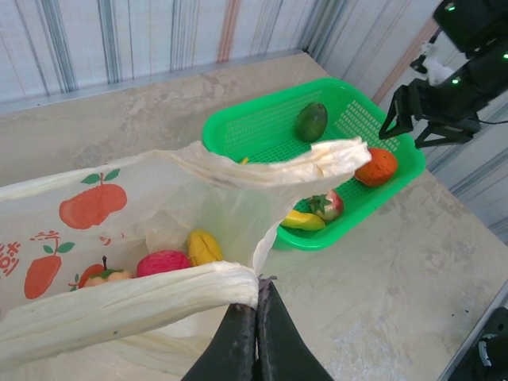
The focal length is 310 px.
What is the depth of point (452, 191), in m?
0.746
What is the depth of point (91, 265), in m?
0.357
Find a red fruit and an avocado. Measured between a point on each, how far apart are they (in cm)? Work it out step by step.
Red fruit: at (163, 262), depth ≈ 37.4 cm
Avocado: at (311, 121), depth ≈ 59.8 cm
Offset in the image plane ≈ 31.4 cm
Depth offset = 59.8 − 37.4 = 22.4 cm
Straight-line distance = √(offset in the image plane² + depth offset²) = √(31.4² + 22.4²) = 38.6 cm
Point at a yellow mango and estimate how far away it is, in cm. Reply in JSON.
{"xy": [204, 246], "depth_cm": 42.2}
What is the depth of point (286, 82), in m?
0.756
